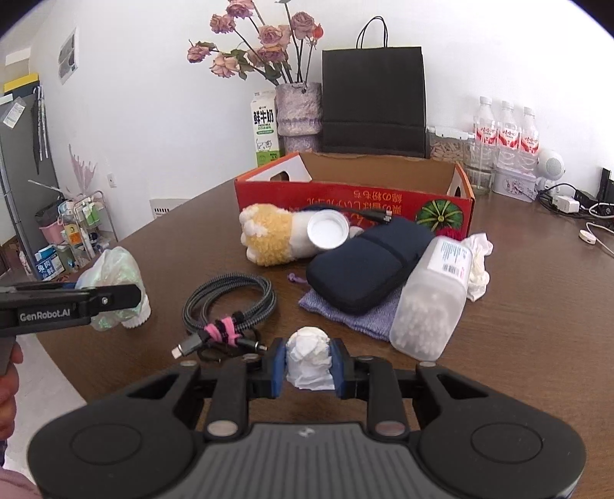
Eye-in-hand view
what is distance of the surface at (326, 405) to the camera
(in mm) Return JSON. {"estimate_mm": 177}
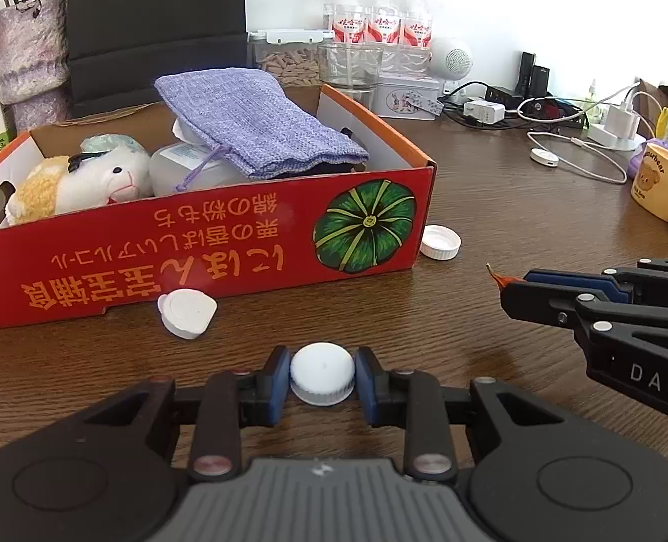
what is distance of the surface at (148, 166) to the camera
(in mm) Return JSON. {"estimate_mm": 236}
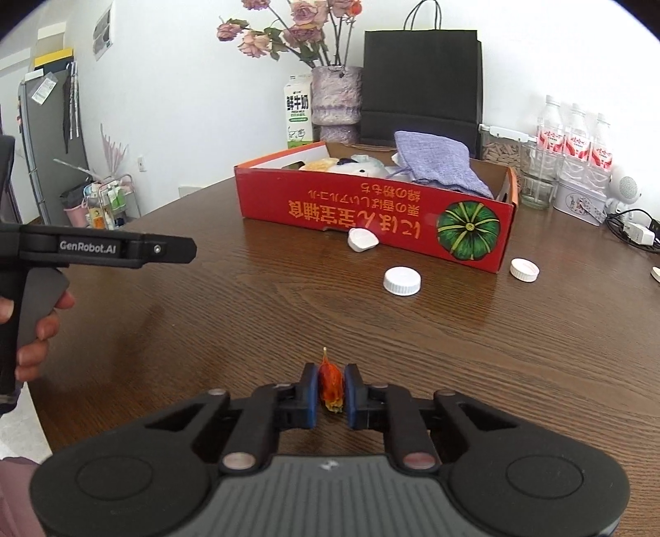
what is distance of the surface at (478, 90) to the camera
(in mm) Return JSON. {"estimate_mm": 439}
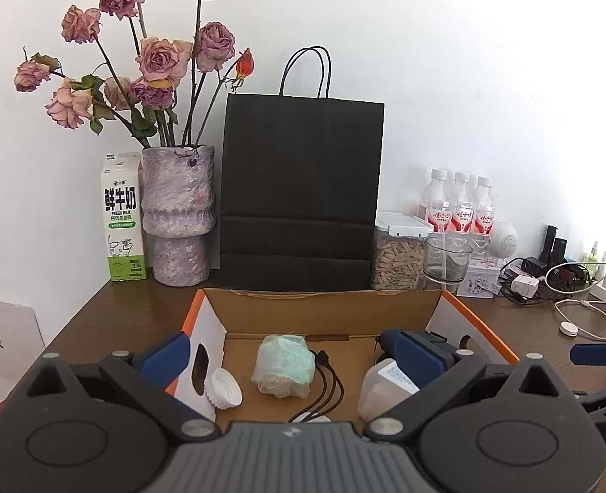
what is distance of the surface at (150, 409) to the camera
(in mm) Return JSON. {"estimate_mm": 62}
